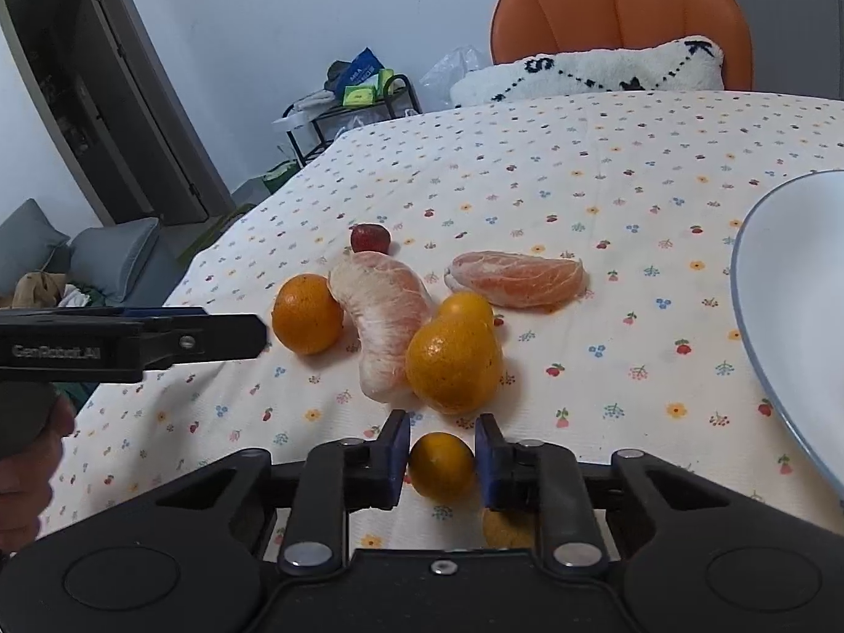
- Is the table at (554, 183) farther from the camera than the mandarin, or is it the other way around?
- The table.
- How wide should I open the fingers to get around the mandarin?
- 3.8 cm.
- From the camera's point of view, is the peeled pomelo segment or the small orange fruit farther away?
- The peeled pomelo segment.
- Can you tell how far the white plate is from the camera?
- 14.9 cm.
